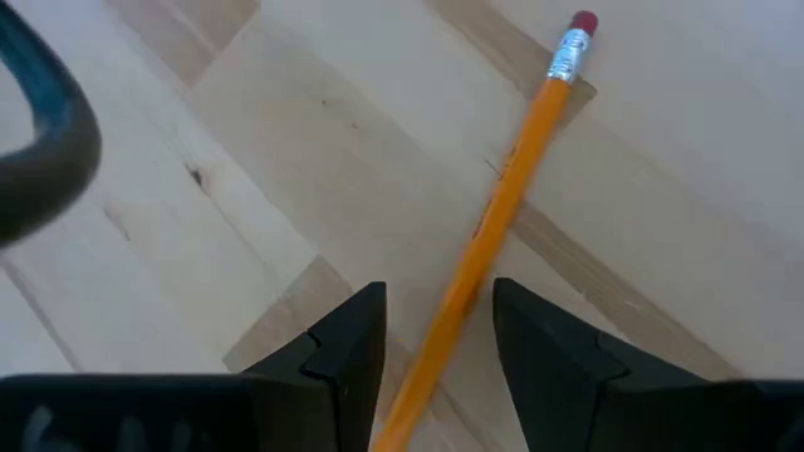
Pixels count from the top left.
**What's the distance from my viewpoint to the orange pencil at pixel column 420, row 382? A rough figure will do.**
Approximately 11 centimetres.

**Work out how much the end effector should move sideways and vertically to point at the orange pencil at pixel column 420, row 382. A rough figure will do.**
Left by 1 centimetre and down by 2 centimetres.

